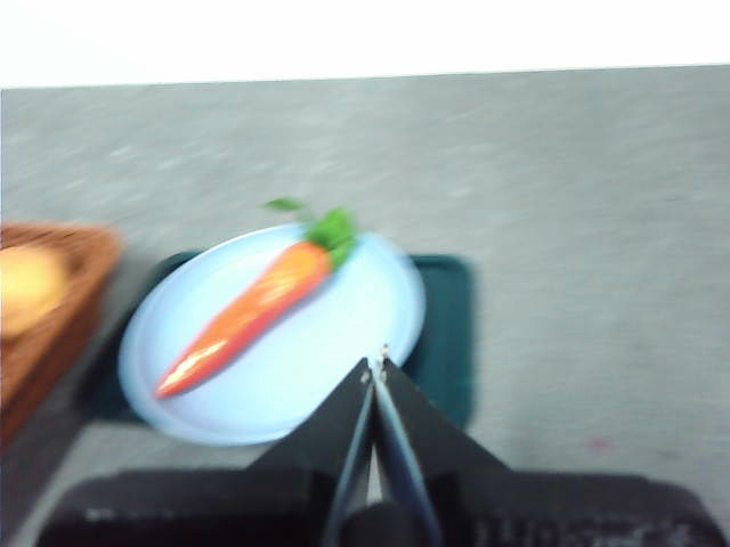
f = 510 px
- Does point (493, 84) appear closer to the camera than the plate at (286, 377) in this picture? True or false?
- false
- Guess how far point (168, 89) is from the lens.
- roughly 29.8 inches
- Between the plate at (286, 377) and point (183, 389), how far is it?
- roughly 2.6 inches
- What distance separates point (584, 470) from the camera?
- roughly 11.3 inches
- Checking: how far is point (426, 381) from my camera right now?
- roughly 13.2 inches
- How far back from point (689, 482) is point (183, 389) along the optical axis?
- roughly 2.2 inches
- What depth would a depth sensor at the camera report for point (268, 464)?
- roughly 3.0 inches
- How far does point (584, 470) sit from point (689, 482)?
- roughly 2.1 inches
